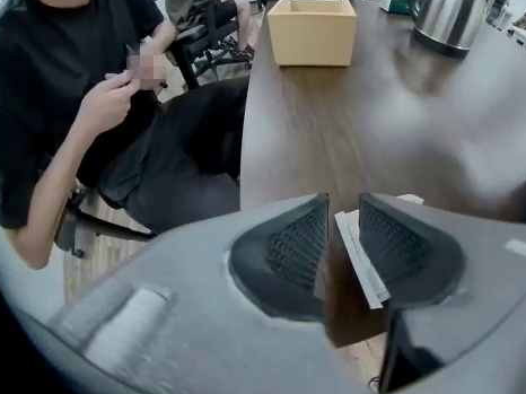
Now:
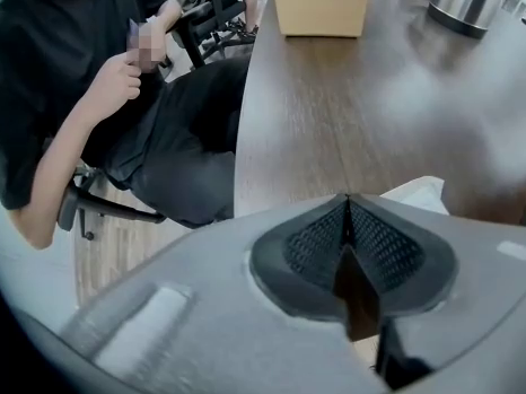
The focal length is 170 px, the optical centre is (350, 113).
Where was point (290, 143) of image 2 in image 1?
[289, 172]
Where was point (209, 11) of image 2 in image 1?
[203, 33]
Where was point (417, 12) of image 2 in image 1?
[402, 36]
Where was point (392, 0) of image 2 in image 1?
[379, 24]
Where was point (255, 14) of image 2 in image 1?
[247, 33]
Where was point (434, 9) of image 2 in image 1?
[418, 33]
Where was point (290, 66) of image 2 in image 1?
[285, 96]
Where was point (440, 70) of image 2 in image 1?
[424, 93]
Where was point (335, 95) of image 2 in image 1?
[328, 124]
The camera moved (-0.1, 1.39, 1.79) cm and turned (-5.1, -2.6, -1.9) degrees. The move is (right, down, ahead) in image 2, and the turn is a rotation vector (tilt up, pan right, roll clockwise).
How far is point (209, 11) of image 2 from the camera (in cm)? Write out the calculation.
Match in image 1: (203, 33)
Lens distortion: too large to triangulate
Depth ~ 90.9 cm
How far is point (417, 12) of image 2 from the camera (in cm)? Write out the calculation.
Match in image 1: (402, 36)
Lens distortion: too large to triangulate
Depth ~ 35.4 cm
